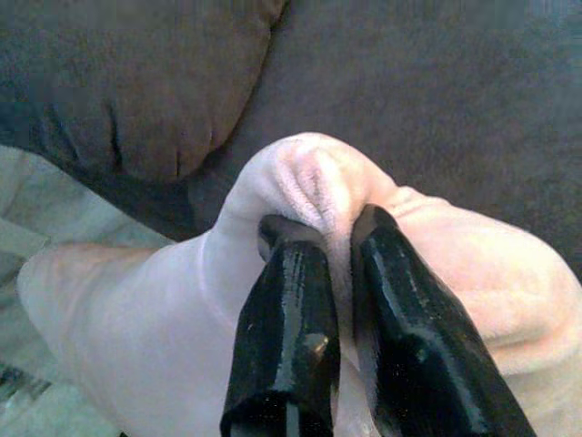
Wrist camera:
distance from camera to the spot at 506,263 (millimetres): 96
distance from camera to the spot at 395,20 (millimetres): 268
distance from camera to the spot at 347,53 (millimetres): 267
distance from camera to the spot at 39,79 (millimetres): 179
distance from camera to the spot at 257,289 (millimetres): 69
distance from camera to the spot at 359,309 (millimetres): 75
